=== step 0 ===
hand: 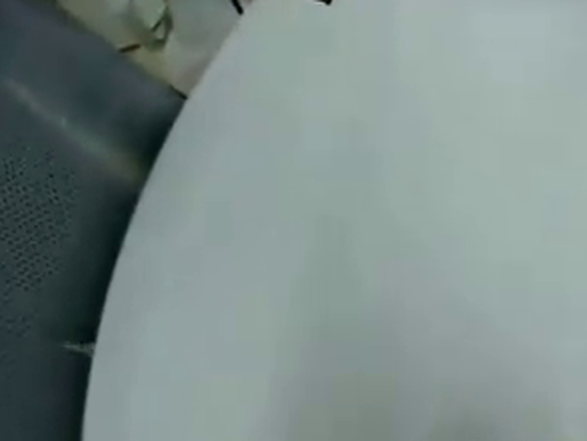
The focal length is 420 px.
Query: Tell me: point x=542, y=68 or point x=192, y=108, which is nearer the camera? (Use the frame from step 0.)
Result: point x=542, y=68
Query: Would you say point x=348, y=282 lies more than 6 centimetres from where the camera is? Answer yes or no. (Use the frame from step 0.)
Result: yes
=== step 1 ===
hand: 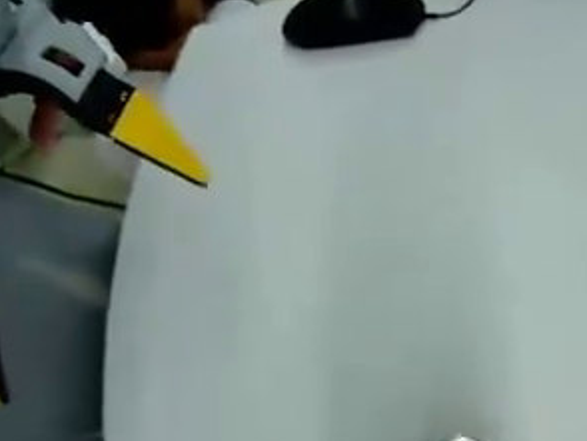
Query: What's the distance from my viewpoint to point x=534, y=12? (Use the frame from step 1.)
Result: 27.6 centimetres
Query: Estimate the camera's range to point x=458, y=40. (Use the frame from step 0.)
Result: 19.1 centimetres
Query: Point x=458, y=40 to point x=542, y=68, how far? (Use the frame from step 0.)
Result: 4.5 centimetres
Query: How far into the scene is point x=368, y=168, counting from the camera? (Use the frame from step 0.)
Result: 16.7 centimetres
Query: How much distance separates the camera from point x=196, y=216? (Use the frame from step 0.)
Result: 18.7 centimetres
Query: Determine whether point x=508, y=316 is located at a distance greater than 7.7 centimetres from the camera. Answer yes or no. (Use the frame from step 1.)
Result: yes
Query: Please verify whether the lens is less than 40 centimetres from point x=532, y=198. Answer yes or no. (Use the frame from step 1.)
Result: yes
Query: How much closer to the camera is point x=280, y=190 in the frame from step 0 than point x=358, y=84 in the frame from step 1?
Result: 10.8 centimetres
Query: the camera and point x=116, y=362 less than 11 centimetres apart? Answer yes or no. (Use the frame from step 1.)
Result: no
